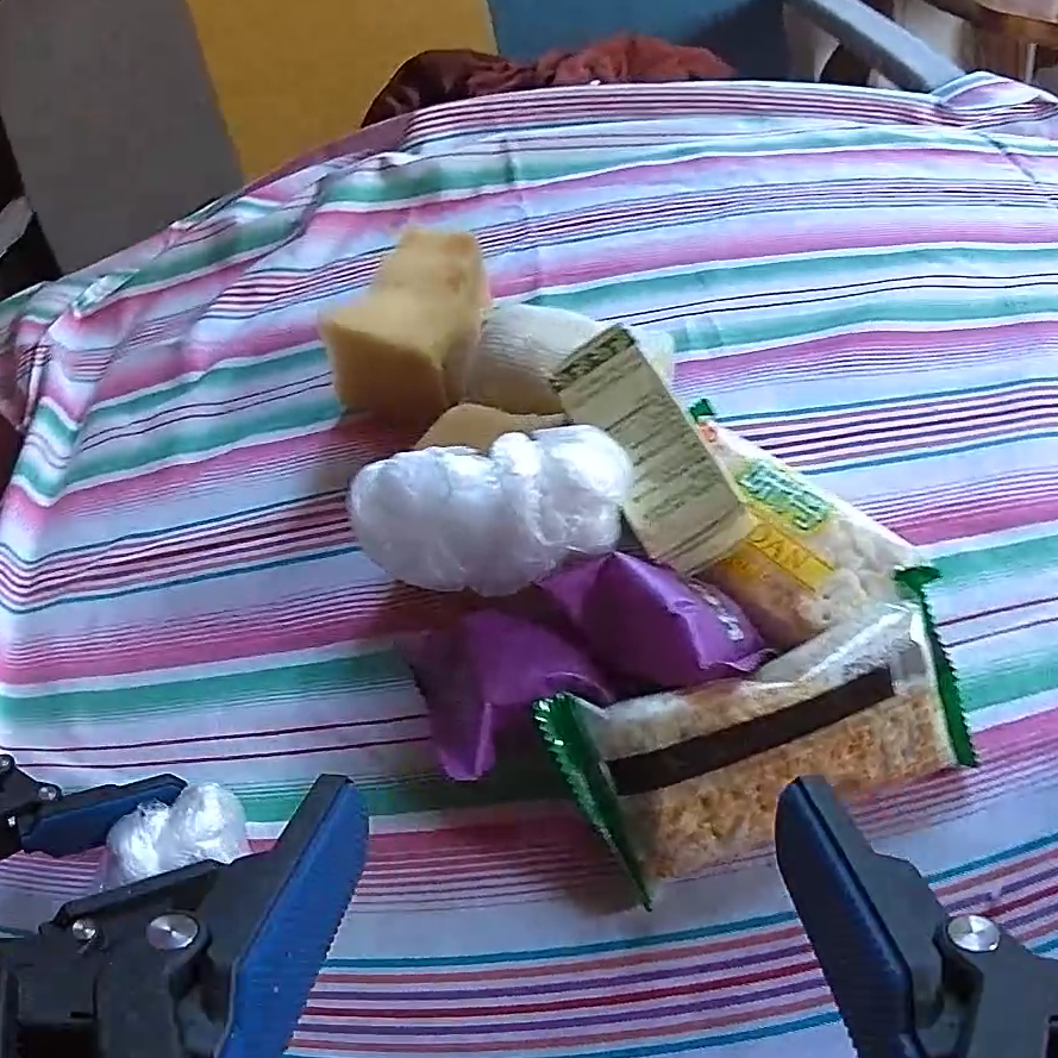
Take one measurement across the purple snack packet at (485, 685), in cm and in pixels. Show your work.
Physical span ~ 4.4 cm
Edges: (430, 718), (567, 638)
Apparent span = sqrt((567 - 430)**2 + (718 - 638)**2) = 159 px
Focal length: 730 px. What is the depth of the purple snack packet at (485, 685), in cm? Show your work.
Distance from the camera = focal length * physical span / apparent span = 730 * 4.4 / 159 = 20.2 cm
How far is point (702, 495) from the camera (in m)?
0.199
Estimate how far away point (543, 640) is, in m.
0.199
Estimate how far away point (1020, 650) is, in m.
0.207
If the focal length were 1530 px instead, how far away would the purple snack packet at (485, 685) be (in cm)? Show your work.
Distance from the camera = focal length * physical span / apparent span = 1530 * 4.4 / 159 = 42.3 cm
